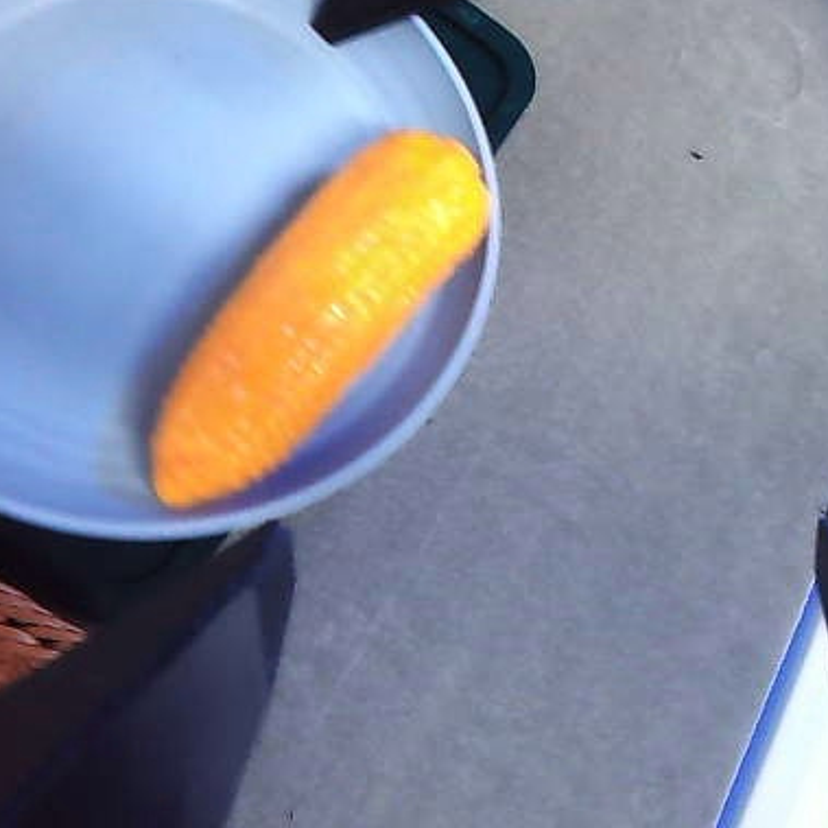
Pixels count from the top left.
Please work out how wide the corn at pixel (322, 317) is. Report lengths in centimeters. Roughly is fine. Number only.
5
